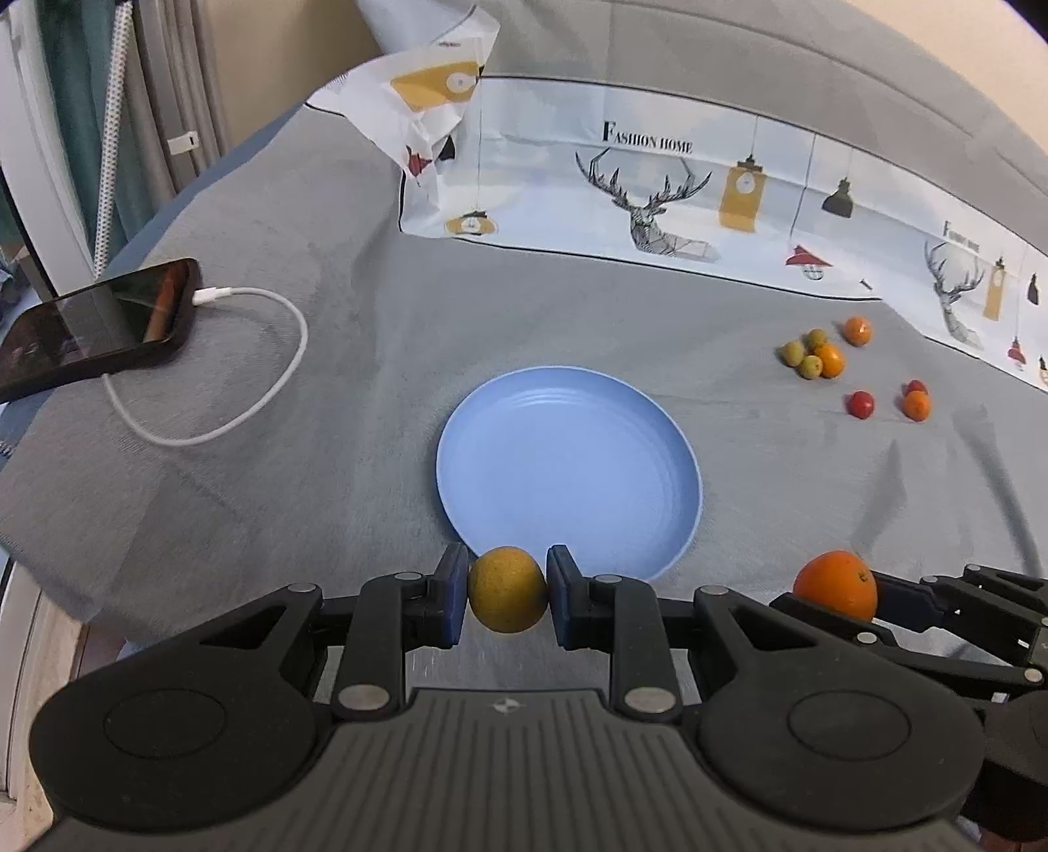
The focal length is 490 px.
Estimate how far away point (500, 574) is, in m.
0.127
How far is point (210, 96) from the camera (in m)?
0.614
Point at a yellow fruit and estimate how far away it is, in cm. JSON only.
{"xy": [505, 590], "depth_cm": 12.5}
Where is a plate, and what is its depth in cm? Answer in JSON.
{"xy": [568, 472], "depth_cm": 36.1}
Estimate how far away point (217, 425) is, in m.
0.213
